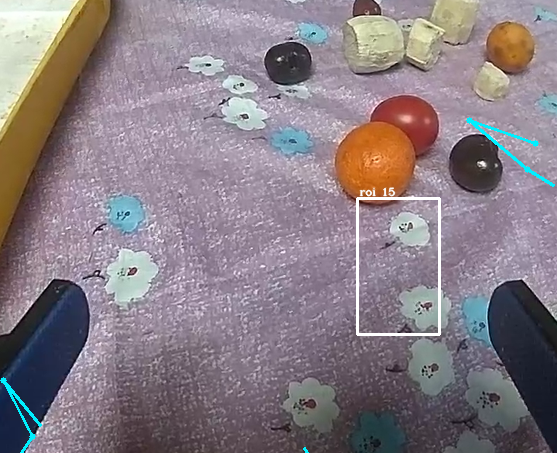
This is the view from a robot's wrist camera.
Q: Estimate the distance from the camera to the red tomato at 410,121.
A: approximately 8.1 inches
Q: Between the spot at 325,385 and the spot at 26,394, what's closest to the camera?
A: the spot at 26,394
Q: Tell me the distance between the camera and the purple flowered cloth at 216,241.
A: approximately 7.5 inches
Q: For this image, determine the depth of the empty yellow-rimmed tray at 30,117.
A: approximately 7.5 inches
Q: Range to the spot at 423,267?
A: approximately 7.3 inches
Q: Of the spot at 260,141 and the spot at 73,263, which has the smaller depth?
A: the spot at 73,263
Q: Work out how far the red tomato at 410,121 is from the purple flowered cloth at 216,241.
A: approximately 3.9 inches
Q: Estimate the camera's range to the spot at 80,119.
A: approximately 9.1 inches
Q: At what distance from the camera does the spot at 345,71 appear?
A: approximately 10.1 inches
